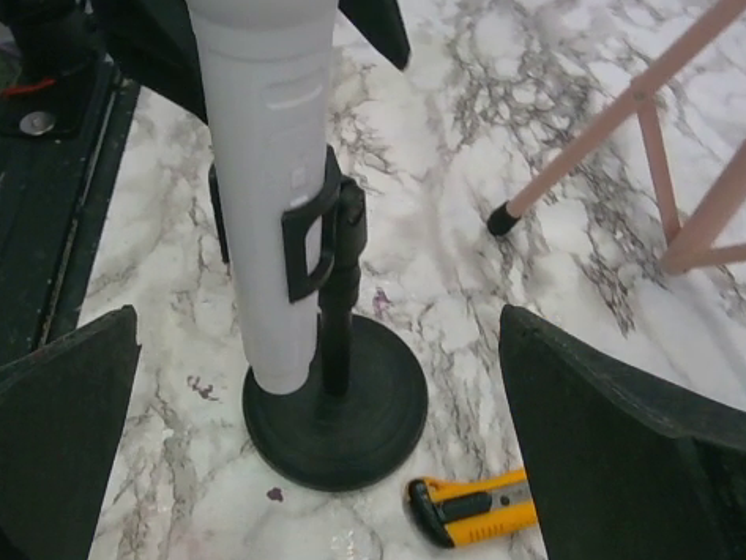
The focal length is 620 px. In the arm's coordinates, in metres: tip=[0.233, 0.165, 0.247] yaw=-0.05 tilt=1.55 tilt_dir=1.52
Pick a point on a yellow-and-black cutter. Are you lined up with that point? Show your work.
Yellow-and-black cutter: pixel (455, 515)
Spot straight below the gripper: (310, 555)
Error right in the picture ≈ 0.077 m
Error up in the picture ≈ 0.016 m
Picture right, in the arm's axes = (cos(yaw), sin(yaw)) = (cos(-0.05), sin(-0.05)) = (0.999, -0.050)
Picture up, in the arm's axes = (-sin(yaw), cos(yaw)) = (0.050, 0.999)
Move = error right × picture right + error up × picture up = 0.077 × (0.999, -0.050) + 0.016 × (0.050, 0.999) = (0.078, 0.012) m
New position = tip + move = (0.233, 0.165) + (0.078, 0.012) = (0.311, 0.177) m
Length of the move = √(0.078² + 0.012²) = 0.079 m
Lined up (within 0.02 m)? 0.079 ≥ 0.02, so no
